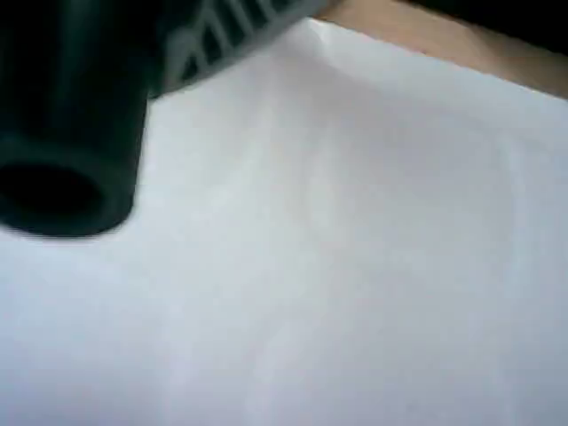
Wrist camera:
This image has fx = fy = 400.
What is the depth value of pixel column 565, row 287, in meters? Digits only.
0.221

